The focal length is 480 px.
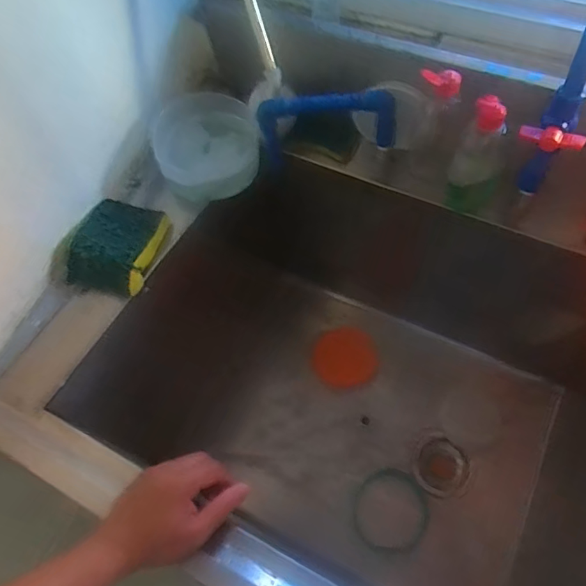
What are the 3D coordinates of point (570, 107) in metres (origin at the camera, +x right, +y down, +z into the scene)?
(0.286, -0.191, 0.471)

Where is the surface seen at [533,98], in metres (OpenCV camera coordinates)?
(0.282, -0.228, 0.538)

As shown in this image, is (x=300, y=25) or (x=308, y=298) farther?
(x=308, y=298)

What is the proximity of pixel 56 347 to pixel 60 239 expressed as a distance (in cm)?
13.3

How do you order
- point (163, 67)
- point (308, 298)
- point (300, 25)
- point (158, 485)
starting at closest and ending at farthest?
point (158, 485) < point (300, 25) < point (163, 67) < point (308, 298)

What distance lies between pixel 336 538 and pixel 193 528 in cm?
45.2

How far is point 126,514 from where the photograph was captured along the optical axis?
443mm

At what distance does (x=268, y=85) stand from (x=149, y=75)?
17.2 centimetres

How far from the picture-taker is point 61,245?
2.080 ft

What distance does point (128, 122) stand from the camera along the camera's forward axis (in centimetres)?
67.7

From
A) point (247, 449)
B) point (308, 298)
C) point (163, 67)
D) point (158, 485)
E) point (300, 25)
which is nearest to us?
point (158, 485)

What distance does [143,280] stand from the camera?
0.641 m

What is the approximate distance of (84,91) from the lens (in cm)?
60.0

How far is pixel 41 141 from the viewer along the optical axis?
21.64 inches

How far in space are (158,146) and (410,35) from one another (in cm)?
39.4

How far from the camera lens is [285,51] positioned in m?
0.627

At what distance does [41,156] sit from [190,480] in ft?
1.263

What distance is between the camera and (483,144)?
0.548 m

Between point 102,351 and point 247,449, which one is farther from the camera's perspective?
point 247,449

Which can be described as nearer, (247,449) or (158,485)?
(158,485)

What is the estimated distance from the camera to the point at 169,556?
1.475 feet

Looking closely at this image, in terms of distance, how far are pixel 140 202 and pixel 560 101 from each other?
0.541 metres

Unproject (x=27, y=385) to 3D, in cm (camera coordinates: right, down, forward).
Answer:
(-30.2, 10.5, 58.4)
